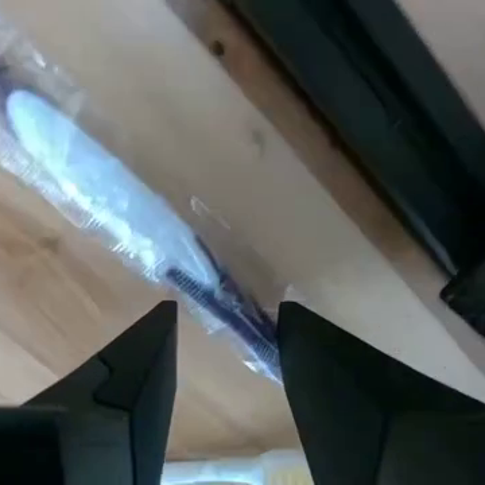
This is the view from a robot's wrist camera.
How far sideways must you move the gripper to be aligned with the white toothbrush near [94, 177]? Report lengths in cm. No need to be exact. Just about 3 cm to the left.
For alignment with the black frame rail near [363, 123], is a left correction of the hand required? no
